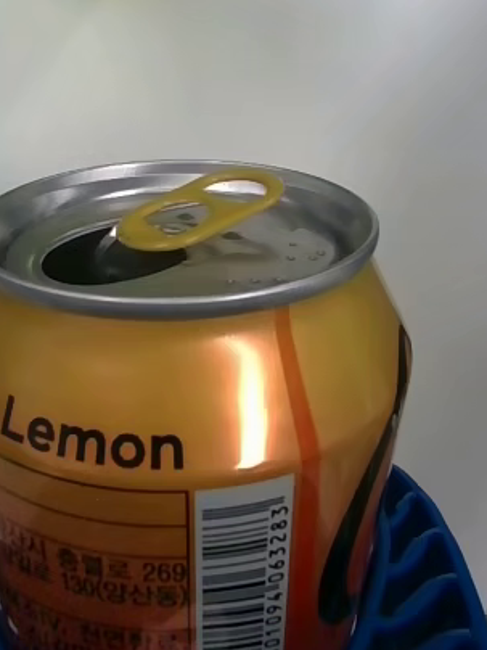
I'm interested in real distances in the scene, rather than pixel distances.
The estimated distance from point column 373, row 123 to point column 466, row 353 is 19.6 centimeters.
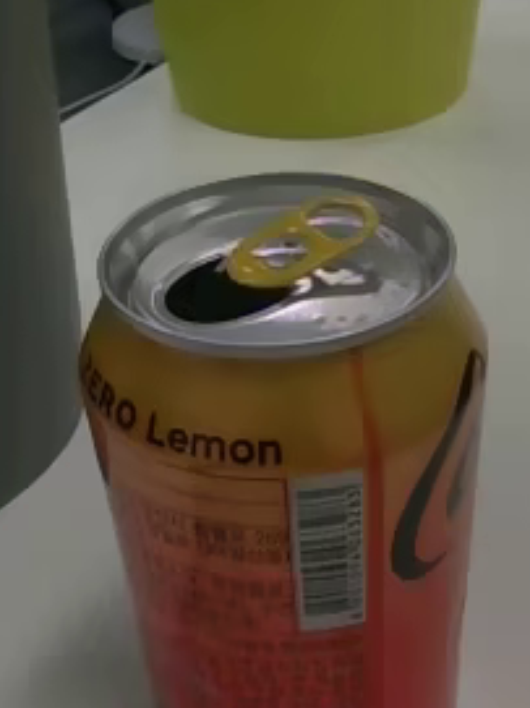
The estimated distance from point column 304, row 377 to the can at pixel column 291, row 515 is 2.2 centimeters.
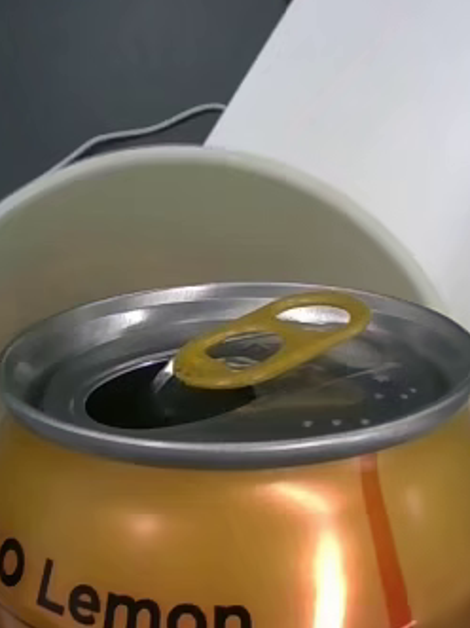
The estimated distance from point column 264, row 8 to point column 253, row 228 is 128.8 centimeters.
